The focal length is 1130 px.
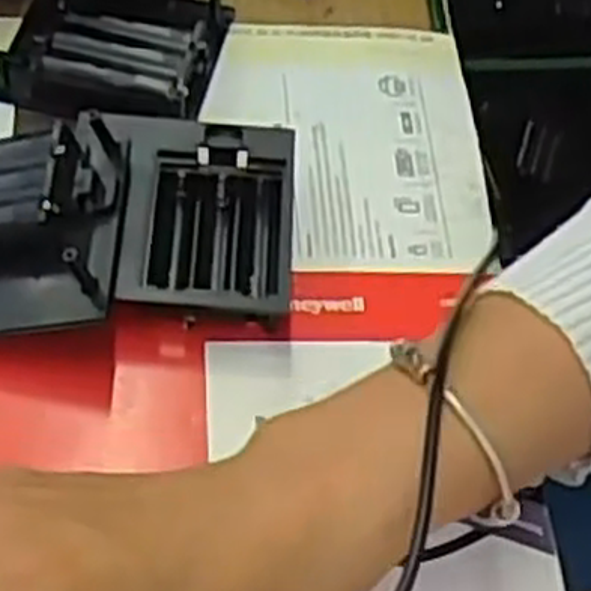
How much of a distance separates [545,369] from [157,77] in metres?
0.194

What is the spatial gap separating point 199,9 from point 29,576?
313 millimetres

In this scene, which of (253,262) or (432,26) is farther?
(432,26)

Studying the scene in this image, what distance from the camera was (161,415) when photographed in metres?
0.364

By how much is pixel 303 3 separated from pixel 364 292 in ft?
0.488

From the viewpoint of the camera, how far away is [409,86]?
461 millimetres

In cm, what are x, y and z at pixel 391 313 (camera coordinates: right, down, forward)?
(3.4, 0.7, 39.8)

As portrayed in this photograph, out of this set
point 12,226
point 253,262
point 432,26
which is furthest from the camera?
point 432,26

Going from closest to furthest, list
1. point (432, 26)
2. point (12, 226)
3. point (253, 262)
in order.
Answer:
point (12, 226), point (253, 262), point (432, 26)

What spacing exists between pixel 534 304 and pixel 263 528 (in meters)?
0.109

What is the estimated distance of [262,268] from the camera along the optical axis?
0.403 m

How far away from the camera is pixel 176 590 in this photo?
0.241 metres

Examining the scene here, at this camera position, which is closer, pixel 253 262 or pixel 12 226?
pixel 12 226

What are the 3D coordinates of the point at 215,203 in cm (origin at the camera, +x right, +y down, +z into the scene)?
(-2.9, -3.3, 40.9)

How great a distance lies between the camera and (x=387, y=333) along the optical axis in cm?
39.1

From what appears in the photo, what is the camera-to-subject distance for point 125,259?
0.367 metres

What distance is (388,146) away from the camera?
1.444ft

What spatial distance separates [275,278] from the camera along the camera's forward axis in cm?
40.1

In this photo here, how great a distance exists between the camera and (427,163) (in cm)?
43.9

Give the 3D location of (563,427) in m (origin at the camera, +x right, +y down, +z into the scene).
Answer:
(0.074, 0.037, 0.316)

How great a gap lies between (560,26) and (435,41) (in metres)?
0.726

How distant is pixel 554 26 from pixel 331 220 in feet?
2.692
